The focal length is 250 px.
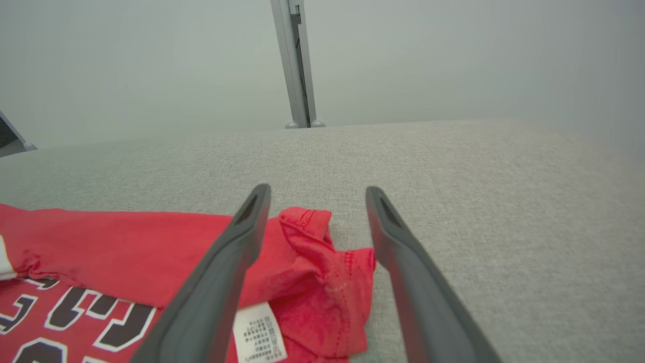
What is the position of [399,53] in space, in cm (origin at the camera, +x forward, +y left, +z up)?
(52.8, -16.9, 27.0)

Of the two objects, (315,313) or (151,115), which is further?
(151,115)

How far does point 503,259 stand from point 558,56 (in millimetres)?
582

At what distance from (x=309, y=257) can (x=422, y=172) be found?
0.156 metres

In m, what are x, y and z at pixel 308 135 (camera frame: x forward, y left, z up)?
(0.347, 0.018, 0.061)

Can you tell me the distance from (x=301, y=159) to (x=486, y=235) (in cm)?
18.8

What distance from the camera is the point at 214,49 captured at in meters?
0.567

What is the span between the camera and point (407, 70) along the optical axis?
0.547m

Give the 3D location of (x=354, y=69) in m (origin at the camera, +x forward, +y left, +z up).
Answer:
(0.562, -0.076, 0.248)

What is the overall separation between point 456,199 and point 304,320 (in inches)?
6.16

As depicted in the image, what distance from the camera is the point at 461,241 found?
0.174 metres

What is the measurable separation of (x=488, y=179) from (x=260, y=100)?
549 mm

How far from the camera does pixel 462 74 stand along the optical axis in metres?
0.536

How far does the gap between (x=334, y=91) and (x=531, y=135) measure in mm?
412

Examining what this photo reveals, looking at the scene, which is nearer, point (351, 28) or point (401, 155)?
point (401, 155)

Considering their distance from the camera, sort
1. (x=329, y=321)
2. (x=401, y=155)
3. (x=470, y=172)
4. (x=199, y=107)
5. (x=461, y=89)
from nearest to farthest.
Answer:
(x=329, y=321), (x=470, y=172), (x=401, y=155), (x=461, y=89), (x=199, y=107)

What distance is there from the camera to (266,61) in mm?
571

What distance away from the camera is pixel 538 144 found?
0.883ft

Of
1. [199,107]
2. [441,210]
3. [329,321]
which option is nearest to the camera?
[329,321]

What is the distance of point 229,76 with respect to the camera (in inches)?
23.68

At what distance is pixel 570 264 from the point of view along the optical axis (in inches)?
6.01

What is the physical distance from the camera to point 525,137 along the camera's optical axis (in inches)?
11.25

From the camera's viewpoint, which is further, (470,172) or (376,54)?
(376,54)
